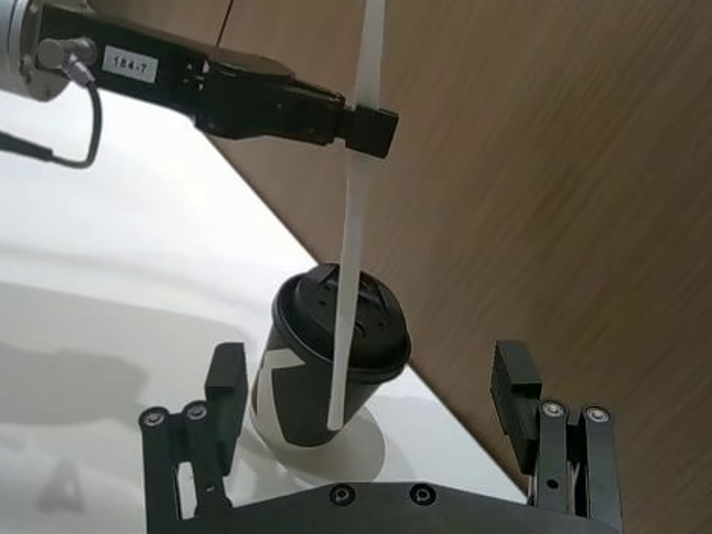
point (301, 133) distance to camera = 21.9 cm
closer to camera (point (543, 451) vs point (670, 452)) = point (543, 451)
point (475, 311) observed depth = 47.9 cm
farther one between point (487, 291) and point (648, 101) = point (487, 291)
depth reading for point (674, 174) = 36.7 cm
